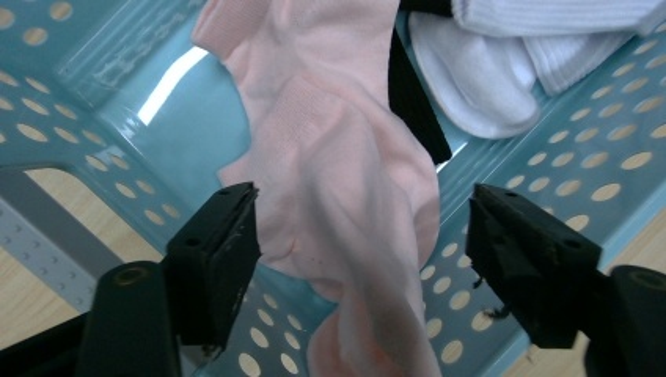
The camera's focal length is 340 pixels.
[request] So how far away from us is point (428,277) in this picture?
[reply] 6.2 inches
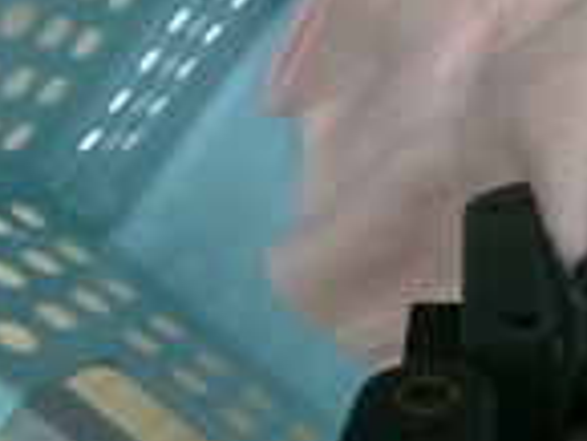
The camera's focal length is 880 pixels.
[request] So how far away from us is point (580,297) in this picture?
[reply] 3.7 inches
